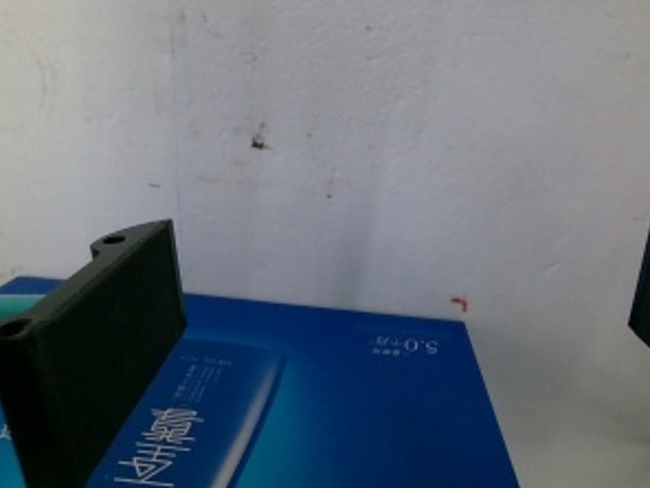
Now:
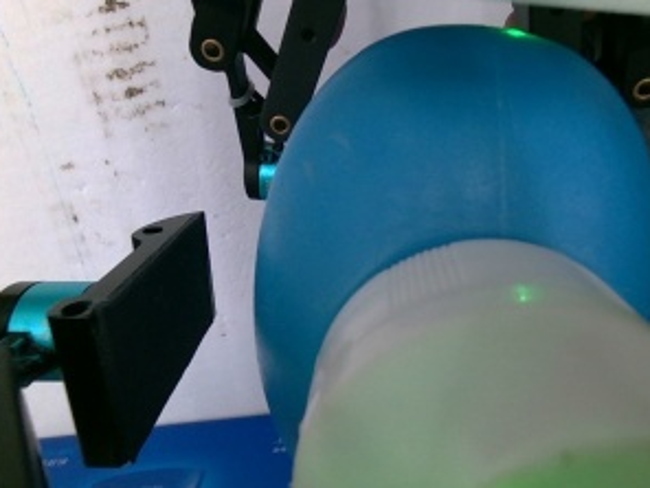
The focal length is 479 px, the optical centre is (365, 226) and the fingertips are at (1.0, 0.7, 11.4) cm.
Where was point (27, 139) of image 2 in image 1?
out of view
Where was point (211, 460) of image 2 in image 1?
[293, 344]
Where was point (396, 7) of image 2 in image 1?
out of view
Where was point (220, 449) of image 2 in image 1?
[305, 334]
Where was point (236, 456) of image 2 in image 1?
[326, 346]
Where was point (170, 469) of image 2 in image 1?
[242, 345]
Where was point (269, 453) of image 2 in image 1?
[368, 353]
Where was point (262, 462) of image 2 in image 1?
[359, 361]
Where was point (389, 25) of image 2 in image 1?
out of view
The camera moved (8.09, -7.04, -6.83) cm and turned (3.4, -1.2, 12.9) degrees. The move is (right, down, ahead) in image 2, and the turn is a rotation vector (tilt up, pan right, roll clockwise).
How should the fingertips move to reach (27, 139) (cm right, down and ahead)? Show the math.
Match in image 1: out of view, so can't triangulate
Depth by eye: about 27.4 cm
Right of the camera: about -19.6 cm
Down from the camera: about -5.0 cm
From the fingertips = (right, down, depth) - fingertips = (-19.6, -5.0, 27.4) - (1.0, 0.7, 11.4) = (-20.6, -5.7, 16.0) cm
Between the fingers? no
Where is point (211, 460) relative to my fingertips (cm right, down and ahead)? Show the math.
Match in image 1: (293, 344)
Lens distortion: small
Without the rotation = (293, 344) rotated by (-3.4, 1.2, -12.9) degrees = (334, 386)
Parallax in x = 334 - 211 = 123 px
Pixels from centre = 334 - 365 = -31 px
Depth = (focal length * move right - pixels from centre * move ahead) / parallax = (479 * 8.09 - (-31) * (-6.83)) / 123 = (3875.11 - 211.73) / 123 = 3663.38 / 123 = 29.8 cm
Right of the camera = (x - centre x) * depth / focal length = (211 - 365) * 29.8 / 479 = -9.6 cm
Down from the camera = (y - centre y) * depth / focal length = (460 - 226) * 29.8 / 479 = 14.6 cm
From the fingertips = (right, down, depth) - fingertips = (-9.6, 14.6, 29.8) - (1.0, 0.7, 11.4) = (-10.6, 13.9, 18.4) cm
Between the fingers? no
